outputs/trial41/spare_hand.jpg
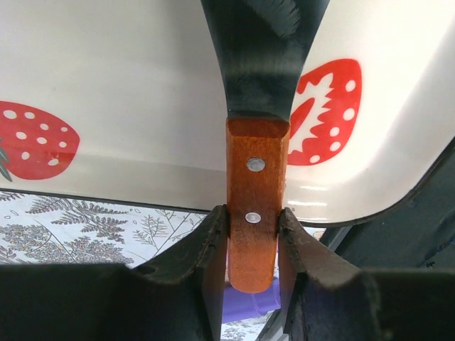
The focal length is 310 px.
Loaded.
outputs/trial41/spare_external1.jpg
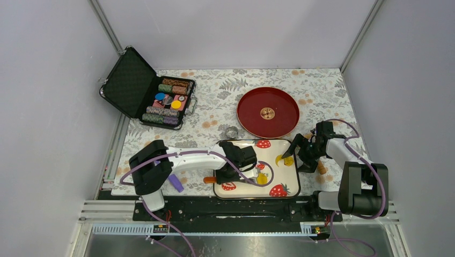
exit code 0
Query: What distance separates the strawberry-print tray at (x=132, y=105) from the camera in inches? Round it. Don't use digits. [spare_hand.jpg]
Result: Five inches.
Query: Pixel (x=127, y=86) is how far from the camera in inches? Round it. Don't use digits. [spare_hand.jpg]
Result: Five inches.
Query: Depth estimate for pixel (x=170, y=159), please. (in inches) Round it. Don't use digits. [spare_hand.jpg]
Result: Six inches.
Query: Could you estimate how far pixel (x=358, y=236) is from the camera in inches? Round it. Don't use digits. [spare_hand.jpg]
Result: Eight inches.
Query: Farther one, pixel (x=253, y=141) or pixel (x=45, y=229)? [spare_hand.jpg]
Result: Pixel (x=45, y=229).
